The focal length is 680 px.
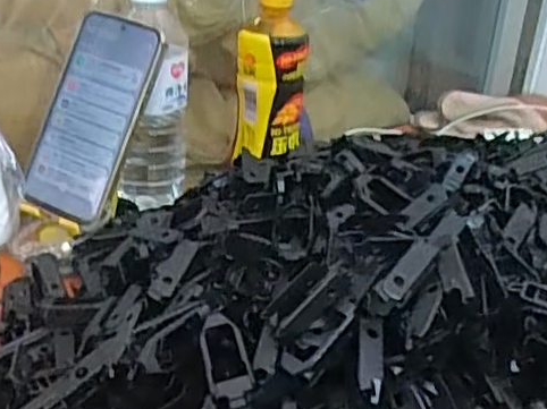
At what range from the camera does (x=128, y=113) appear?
0.524m

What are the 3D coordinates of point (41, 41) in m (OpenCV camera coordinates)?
(-0.211, -0.149, 0.604)

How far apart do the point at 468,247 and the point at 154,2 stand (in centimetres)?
33.8

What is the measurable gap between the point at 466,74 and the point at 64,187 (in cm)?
79.6

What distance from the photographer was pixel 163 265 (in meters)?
0.393

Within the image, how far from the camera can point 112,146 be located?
52.6cm

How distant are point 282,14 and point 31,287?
1.214 feet

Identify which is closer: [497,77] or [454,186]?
[454,186]

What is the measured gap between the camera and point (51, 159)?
1.775 feet

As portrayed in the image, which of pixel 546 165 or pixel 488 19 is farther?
pixel 488 19

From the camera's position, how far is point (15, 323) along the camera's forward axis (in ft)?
1.458

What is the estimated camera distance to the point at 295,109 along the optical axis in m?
0.668

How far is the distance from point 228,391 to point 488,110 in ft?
1.939

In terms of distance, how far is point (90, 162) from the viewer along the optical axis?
1.735ft

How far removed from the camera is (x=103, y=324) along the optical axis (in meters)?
0.396

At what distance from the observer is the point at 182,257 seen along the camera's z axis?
1.297 ft

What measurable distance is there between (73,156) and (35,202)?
47mm

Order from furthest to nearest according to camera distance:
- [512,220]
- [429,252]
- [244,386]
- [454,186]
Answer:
[454,186], [512,220], [429,252], [244,386]

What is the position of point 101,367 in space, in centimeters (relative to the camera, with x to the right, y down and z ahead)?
(-9.2, 8.8, 36.6)

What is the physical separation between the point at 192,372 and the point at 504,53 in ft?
3.022

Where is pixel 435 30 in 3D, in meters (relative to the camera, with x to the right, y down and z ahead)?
(0.282, -0.305, 1.184)

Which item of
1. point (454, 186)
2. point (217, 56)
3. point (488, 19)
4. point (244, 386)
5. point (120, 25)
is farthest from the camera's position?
point (488, 19)

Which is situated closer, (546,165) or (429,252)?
(429,252)
